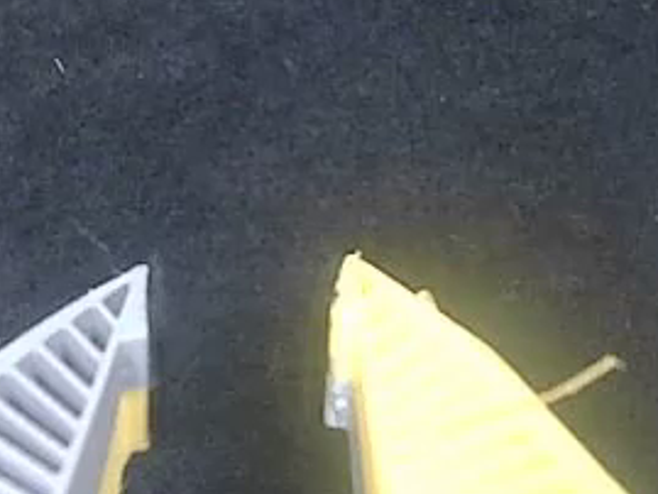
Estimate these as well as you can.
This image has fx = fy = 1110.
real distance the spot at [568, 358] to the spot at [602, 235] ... 2.4 cm
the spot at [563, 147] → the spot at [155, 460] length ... 9.4 cm
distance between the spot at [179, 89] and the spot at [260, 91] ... 1.4 cm
